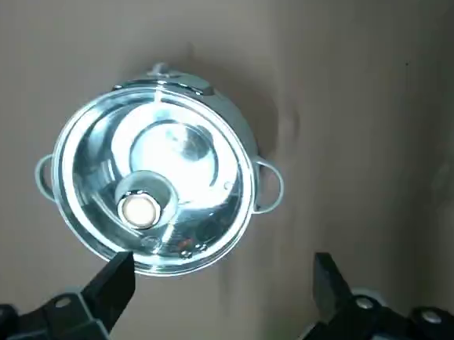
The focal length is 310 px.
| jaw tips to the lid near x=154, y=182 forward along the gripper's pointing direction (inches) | 6.7 |
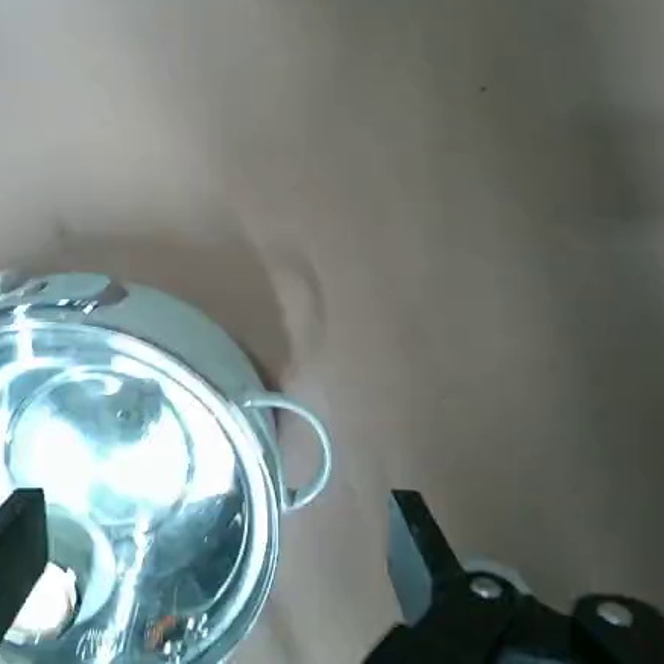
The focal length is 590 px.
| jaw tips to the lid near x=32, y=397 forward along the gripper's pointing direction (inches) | 9.5 |
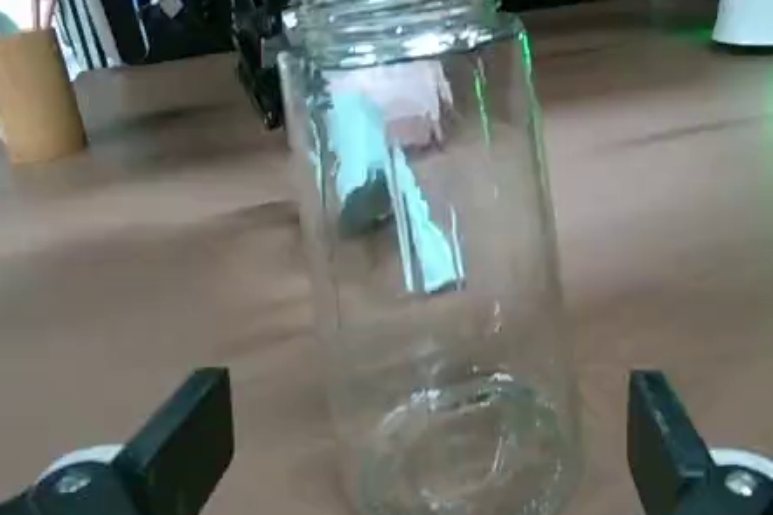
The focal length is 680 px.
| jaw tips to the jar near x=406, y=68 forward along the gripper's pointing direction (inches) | 0.7 |
